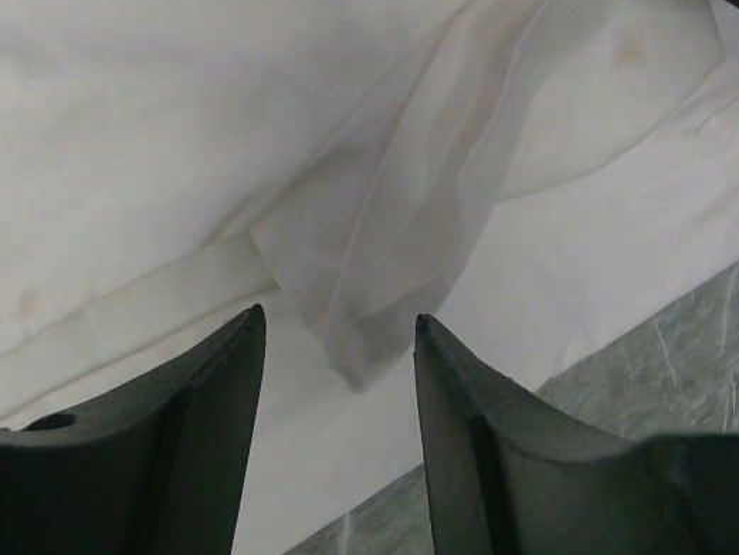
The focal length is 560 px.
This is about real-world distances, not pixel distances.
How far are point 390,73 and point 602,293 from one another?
0.470ft

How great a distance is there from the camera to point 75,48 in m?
0.17

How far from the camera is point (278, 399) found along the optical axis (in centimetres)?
21.6

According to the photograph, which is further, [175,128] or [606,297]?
[606,297]

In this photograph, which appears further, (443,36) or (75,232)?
(443,36)

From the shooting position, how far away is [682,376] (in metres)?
0.29

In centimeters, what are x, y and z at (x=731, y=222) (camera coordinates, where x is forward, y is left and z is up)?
(28.0, -18.3, 2.8)

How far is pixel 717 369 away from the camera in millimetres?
303

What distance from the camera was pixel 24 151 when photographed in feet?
0.55

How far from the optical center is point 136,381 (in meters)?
0.10

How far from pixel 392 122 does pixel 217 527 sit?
142 millimetres

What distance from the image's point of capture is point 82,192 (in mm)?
175

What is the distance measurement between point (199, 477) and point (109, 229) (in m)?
0.12

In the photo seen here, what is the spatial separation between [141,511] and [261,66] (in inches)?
6.04

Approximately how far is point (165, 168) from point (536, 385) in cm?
18.6

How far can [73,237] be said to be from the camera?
0.18 meters

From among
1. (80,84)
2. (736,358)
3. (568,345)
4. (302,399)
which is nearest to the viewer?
(80,84)

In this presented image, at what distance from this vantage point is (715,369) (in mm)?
303

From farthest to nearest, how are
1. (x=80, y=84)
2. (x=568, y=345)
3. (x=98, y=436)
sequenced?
1. (x=568, y=345)
2. (x=80, y=84)
3. (x=98, y=436)

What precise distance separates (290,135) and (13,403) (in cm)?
13.0

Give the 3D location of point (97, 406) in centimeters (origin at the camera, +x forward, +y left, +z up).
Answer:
(8.2, 4.1, -1.9)

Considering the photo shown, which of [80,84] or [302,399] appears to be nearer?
[80,84]

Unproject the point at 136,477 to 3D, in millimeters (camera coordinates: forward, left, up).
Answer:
(68, 28, -24)
